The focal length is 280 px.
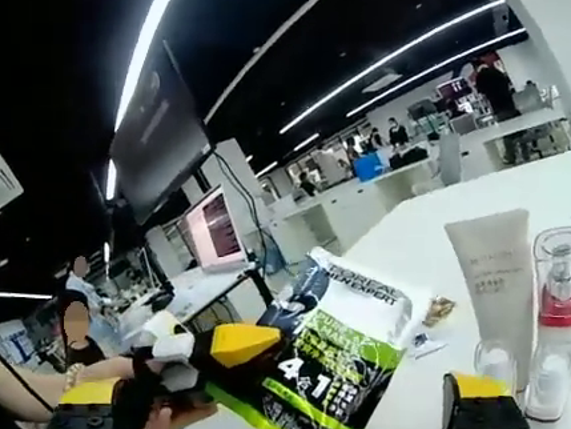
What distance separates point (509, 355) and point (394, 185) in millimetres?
2887

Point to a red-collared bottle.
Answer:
(557, 287)

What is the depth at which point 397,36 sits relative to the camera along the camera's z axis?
11.831 feet

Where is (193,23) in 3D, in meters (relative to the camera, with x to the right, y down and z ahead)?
(-0.841, -1.854, 2.124)

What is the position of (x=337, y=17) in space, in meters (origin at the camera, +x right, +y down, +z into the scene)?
(0.645, -2.551, 2.927)

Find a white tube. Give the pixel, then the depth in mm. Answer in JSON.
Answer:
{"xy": [491, 276], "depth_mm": 147}

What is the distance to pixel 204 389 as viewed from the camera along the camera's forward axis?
168mm

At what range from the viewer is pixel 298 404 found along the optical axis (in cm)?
14.0

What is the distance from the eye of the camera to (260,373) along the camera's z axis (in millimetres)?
162

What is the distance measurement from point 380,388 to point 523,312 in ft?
0.370

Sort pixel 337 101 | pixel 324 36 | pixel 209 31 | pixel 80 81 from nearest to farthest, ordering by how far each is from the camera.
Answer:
pixel 80 81 < pixel 209 31 < pixel 324 36 < pixel 337 101

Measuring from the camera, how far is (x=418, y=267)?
0.540m

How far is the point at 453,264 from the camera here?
471 mm

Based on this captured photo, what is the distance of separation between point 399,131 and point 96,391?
5.342 meters

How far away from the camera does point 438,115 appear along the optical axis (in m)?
4.165

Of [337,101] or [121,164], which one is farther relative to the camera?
[337,101]

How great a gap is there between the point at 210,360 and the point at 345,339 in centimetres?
9.4

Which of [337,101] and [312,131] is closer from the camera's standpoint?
[337,101]

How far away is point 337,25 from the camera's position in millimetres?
3103

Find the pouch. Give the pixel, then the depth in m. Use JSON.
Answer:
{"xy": [321, 365], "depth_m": 0.156}
